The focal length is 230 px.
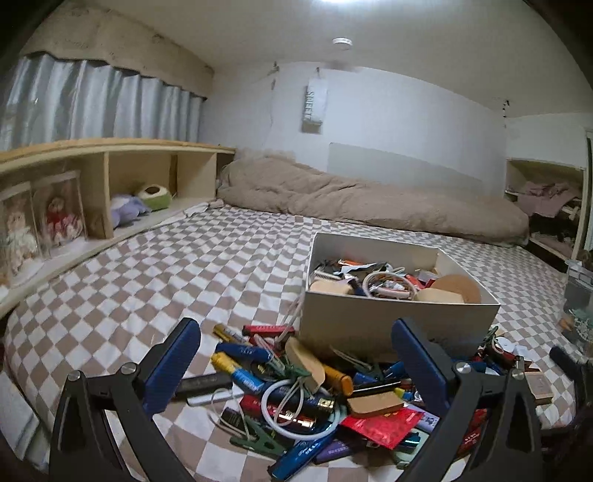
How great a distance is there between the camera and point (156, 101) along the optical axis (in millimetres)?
819

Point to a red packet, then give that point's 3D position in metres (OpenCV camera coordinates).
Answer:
(382,423), at (0.087, 0.166, 0.166)

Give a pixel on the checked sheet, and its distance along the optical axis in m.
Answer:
[148, 289], 0.370 m

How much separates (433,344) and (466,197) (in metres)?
1.516

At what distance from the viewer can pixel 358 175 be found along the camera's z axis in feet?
4.306

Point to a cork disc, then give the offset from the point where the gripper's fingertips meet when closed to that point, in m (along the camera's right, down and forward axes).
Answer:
(460, 287), offset (0.270, 0.020, 0.165)

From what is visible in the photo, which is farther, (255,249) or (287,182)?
(287,182)

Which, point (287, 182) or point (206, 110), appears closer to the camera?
point (287, 182)

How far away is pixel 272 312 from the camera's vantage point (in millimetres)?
395

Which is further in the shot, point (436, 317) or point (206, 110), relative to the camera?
point (206, 110)

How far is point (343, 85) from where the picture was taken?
3.643ft

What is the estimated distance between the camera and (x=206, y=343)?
29.1cm

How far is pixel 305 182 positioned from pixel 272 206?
0.216 metres

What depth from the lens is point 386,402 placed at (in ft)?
0.621

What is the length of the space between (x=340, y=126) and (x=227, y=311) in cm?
128.2

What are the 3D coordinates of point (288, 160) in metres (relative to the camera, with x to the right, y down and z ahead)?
(-0.029, -0.523, 1.197)

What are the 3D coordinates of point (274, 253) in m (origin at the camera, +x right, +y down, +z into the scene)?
(-0.056, -0.003, 0.661)

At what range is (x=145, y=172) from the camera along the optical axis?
2.789 ft

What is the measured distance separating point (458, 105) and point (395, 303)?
166.2 cm

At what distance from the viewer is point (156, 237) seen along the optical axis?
0.607m
